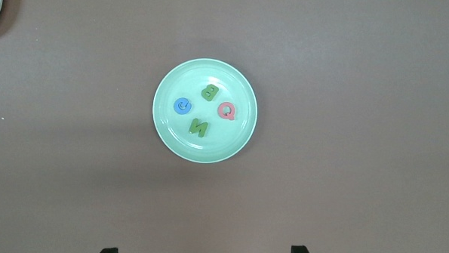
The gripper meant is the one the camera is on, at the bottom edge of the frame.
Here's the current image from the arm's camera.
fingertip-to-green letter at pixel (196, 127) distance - 43 centimeters.
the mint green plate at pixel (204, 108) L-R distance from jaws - Left: 2 centimeters.
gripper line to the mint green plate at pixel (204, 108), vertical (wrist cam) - Up: 8 centimeters.
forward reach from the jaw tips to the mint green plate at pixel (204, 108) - 42 centimeters.
